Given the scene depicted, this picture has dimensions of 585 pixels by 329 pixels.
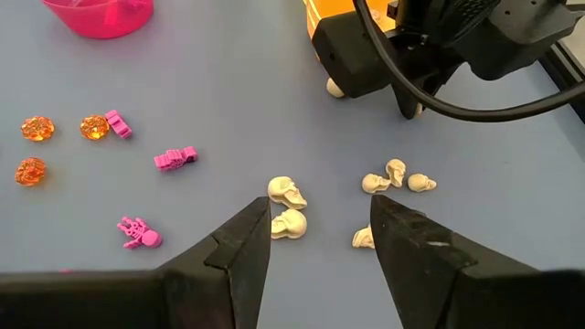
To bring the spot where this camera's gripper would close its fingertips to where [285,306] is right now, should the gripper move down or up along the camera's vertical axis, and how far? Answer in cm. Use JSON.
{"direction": "down", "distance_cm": 8.3}

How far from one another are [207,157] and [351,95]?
13.7 centimetres

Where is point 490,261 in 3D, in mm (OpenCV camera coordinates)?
(42, 20, 61)

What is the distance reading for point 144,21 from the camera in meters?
0.345

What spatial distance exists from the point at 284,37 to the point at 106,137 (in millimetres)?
219

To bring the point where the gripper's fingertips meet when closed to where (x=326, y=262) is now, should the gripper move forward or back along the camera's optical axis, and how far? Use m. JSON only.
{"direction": "forward", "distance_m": 0.117}

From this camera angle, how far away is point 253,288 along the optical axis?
0.251ft

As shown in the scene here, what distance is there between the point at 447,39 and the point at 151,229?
258mm

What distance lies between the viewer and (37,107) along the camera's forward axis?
28.4 centimetres

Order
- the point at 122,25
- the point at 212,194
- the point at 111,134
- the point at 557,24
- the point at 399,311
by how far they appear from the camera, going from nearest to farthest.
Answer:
the point at 399,311 < the point at 557,24 < the point at 212,194 < the point at 111,134 < the point at 122,25

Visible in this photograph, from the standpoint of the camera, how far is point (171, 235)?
23.1 centimetres

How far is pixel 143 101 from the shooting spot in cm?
29.2

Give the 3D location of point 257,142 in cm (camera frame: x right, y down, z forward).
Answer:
(-3.1, -2.0, 27.6)

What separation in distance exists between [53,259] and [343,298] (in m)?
0.217

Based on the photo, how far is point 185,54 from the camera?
0.326 metres

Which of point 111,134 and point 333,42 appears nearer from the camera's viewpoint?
point 333,42

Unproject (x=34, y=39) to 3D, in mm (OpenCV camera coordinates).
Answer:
(-287, -139, 329)

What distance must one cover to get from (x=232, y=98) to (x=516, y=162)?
28.2 centimetres

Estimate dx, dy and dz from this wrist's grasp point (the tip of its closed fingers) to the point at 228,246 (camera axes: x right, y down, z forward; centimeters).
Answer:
(-2.5, 0.0, -4.2)

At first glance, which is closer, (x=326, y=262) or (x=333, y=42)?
(x=333, y=42)

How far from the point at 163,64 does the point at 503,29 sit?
0.302 m

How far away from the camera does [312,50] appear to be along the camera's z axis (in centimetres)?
33.8

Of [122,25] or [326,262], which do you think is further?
[122,25]

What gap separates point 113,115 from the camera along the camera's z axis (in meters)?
0.268

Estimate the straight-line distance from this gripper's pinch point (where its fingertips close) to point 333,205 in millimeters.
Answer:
143

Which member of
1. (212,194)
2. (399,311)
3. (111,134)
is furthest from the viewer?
(111,134)

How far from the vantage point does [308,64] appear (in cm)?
32.7
